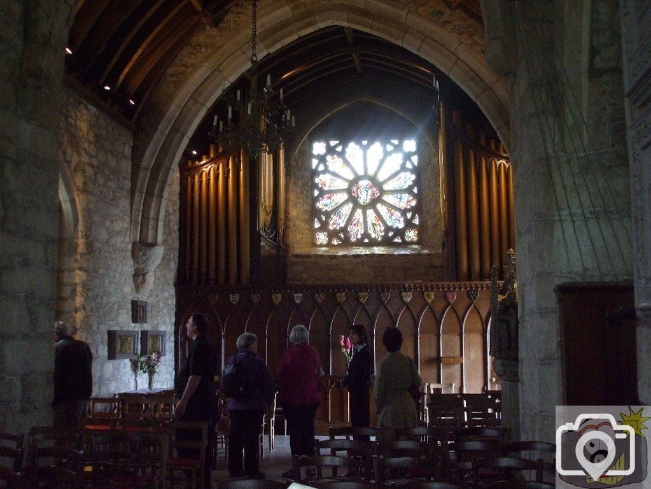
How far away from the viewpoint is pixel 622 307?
11.2 ft

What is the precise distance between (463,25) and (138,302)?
16.8ft

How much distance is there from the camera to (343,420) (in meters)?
9.44

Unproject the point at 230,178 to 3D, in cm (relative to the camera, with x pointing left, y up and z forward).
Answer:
(142, 98, 1062)

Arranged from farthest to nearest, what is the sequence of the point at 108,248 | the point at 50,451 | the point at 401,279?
the point at 401,279, the point at 108,248, the point at 50,451

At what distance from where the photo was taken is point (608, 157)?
183 inches

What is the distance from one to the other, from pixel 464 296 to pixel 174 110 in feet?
15.2

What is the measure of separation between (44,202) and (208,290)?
5538mm

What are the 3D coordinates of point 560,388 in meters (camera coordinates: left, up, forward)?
(-1.46, -0.89, 4.43)

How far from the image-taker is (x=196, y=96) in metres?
9.22

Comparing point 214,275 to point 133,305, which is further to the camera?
point 214,275

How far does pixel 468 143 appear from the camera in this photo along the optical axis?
1070 centimetres

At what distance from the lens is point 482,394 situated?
666cm

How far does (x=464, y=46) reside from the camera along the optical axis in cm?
824

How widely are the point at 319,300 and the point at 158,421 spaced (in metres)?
5.42

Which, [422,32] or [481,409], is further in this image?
[422,32]

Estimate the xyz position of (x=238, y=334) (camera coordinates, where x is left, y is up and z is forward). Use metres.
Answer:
(1.23, -1.27, 10.02)

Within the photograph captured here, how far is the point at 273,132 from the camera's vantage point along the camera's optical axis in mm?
7430

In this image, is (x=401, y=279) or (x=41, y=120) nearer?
(x=41, y=120)

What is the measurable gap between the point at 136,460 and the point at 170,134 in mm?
6130

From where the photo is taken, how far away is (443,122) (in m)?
10.8

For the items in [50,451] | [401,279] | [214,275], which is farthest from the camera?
[401,279]

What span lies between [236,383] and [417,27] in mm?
5276
